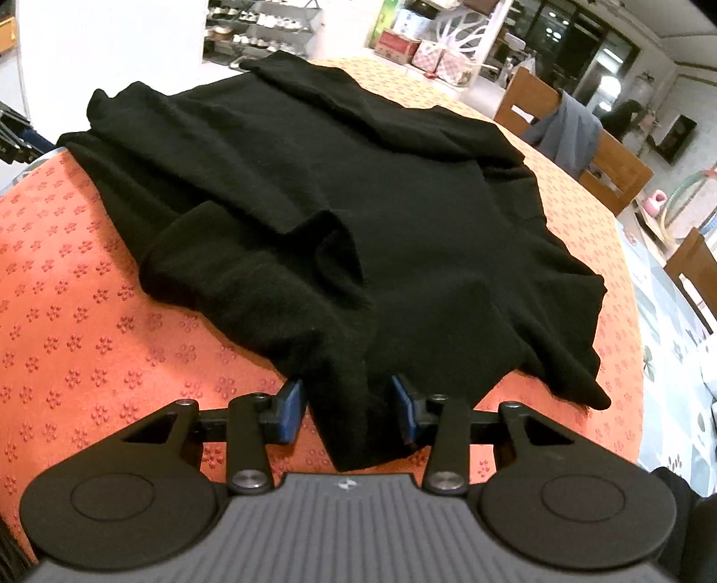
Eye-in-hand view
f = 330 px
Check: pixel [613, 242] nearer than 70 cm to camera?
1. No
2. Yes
2
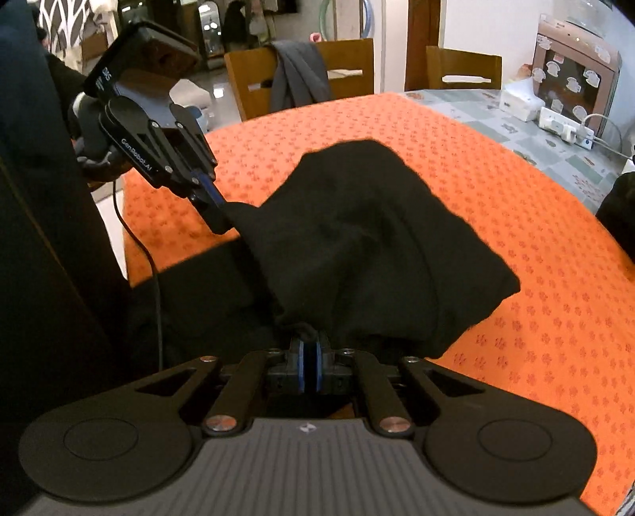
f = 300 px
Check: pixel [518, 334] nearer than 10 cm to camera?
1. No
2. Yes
1
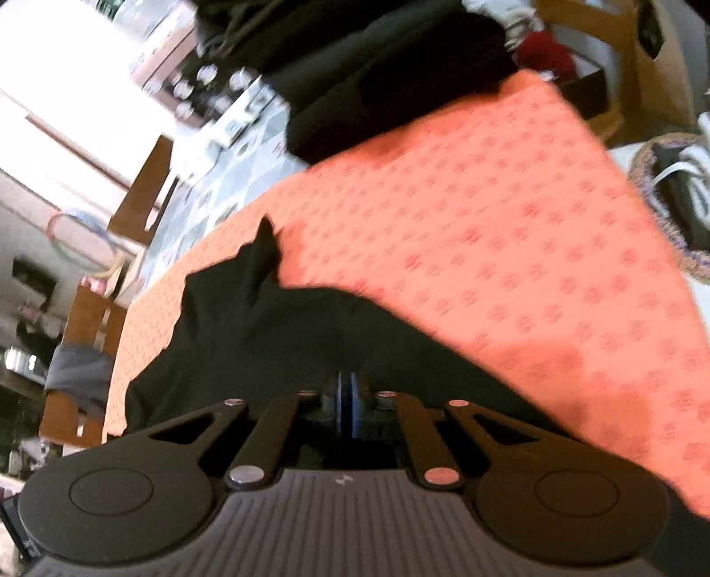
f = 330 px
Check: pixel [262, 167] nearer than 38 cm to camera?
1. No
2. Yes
1
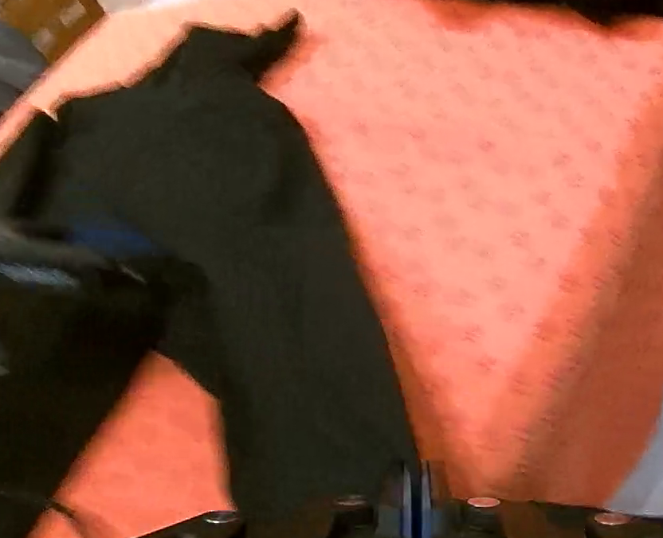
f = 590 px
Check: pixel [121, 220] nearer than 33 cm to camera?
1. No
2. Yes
1
